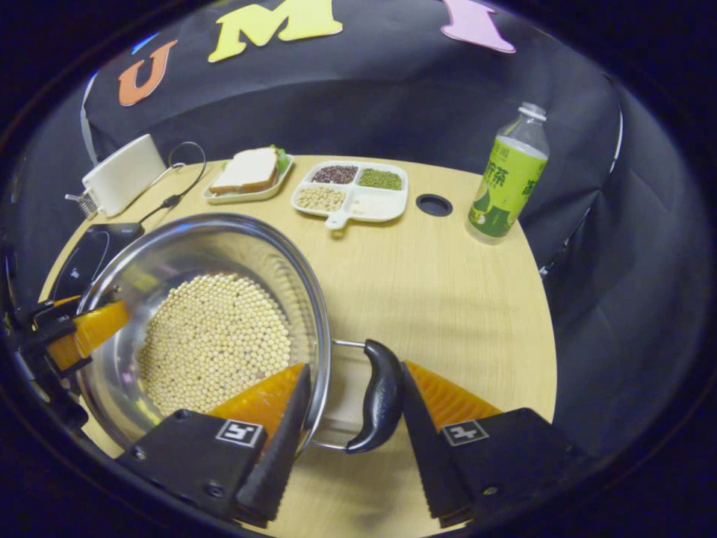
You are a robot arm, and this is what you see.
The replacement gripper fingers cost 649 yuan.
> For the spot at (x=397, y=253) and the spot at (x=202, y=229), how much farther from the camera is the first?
Around 8.4 cm.
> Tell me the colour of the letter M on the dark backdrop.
The letter M is yellow.
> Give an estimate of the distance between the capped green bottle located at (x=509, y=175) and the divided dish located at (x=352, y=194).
Around 21.4 cm.
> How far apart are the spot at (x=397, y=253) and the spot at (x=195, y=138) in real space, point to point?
Around 71.3 cm.
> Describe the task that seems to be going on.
A gripper seems to be grasping the black handle of a metal pot to move or lift it.
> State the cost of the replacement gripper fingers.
The replacement gripper fingers cost 649 yuan.
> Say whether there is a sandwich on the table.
Yes, there is a sandwich on the table.
